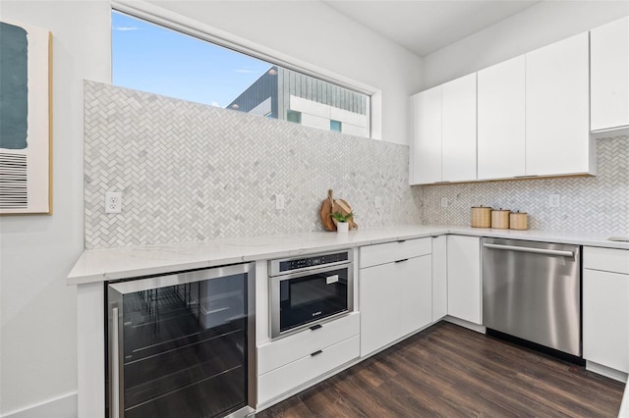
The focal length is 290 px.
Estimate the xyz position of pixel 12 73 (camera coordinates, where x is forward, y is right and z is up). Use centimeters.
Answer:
(138, -146, 66)

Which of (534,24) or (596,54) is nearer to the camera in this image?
(596,54)

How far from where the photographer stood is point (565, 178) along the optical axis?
2537mm

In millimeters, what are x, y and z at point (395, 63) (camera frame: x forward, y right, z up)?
(3322, 941, 1693)

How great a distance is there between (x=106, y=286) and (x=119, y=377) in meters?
0.37

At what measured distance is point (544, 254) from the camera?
84.1 inches

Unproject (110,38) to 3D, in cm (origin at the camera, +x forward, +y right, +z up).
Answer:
(166, -118, 99)

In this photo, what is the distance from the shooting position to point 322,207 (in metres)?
2.56

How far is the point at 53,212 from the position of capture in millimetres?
1513

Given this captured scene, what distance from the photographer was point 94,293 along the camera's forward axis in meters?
1.07

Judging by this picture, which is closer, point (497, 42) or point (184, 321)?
point (184, 321)

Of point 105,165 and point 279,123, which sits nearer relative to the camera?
point 105,165

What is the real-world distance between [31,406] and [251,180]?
1706 mm

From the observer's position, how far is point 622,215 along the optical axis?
7.38ft

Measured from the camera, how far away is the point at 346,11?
2.72 meters

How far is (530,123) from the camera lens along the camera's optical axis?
2.48 meters

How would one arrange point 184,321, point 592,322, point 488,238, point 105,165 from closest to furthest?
point 184,321
point 105,165
point 592,322
point 488,238

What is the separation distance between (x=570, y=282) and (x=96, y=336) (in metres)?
2.80

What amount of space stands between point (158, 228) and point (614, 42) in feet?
11.1

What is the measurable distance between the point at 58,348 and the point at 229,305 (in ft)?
3.24

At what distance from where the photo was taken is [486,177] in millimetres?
2773

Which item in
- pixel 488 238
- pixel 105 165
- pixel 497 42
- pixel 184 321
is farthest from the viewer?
pixel 497 42

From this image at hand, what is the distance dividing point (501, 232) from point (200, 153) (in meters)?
2.57
